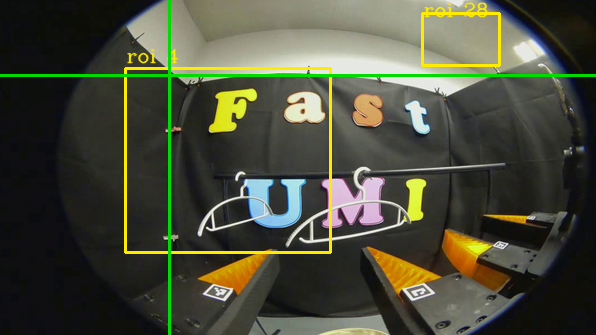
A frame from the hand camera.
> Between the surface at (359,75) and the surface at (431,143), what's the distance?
76.0 centimeters.
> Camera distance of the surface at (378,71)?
109.6 centimeters.
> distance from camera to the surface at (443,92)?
103.8 centimeters.
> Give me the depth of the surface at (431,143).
90.2 centimeters.
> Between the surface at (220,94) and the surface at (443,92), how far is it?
182.1 centimeters.
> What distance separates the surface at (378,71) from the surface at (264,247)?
163.2 centimeters.
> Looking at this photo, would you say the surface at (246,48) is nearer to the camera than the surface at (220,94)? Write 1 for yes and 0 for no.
0
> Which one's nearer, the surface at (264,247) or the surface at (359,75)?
The surface at (264,247).
